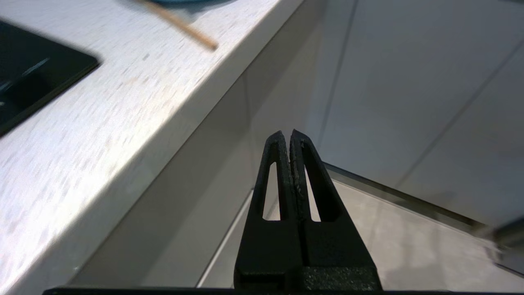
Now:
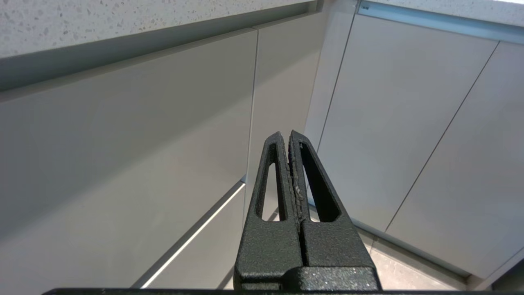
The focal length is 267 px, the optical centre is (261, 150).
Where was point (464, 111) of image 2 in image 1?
[490, 85]
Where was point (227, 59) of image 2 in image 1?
[215, 130]
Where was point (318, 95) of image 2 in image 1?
[321, 68]
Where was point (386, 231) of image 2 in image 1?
[397, 187]
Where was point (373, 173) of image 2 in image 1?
[384, 140]
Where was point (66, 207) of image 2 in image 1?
out of view
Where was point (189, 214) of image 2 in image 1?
[207, 253]
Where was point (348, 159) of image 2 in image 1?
[357, 128]
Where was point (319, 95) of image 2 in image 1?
[323, 68]
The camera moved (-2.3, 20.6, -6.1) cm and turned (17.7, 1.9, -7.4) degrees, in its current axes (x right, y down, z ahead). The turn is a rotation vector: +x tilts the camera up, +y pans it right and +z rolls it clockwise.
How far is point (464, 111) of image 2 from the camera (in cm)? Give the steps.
Match in image 1: (490, 85)
Lens distortion: small
Without the rotation = (490, 85) rotated by (-17.7, -1.9, 7.4) degrees = (474, 197)
Parallax in y = 197 − 111 = 86 px
Pixels from centre = 197 − 150 = 47 px
Depth = (focal length × move down − pixels from centre × move ahead) ÷ parallax = (267 × 20.6 − 47 × (-6.1)) ÷ 86 = (5500.2 − (-286.7)) ÷ 86 = 5786.9 ÷ 86 = 67.3 cm
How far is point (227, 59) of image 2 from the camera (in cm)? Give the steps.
Match in image 1: (215, 130)
Lens distortion: small
Without the rotation = (215, 130) rotated by (-17.7, -1.9, 7.4) degrees = (202, 207)
Parallax in y = 207 − 59 = 148 px
Pixels from centre = 207 − 150 = 57 px
Depth = (focal length × move down − pixels from centre × move ahead) ÷ parallax = (267 × 20.6 − 57 × (-6.1)) ÷ 148 = (5500.2 − (-347.7)) ÷ 148 = 5847.9 ÷ 148 = 39.5 cm
